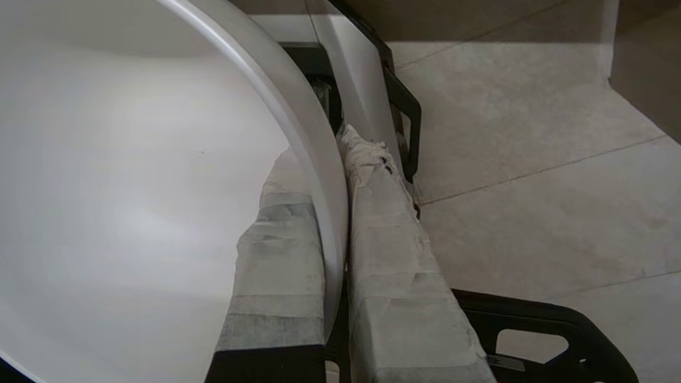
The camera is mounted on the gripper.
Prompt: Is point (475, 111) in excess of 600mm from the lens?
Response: Yes.

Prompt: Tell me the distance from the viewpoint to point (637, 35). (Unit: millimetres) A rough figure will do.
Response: 851mm.

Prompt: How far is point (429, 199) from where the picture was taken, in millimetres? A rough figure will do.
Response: 1213mm.

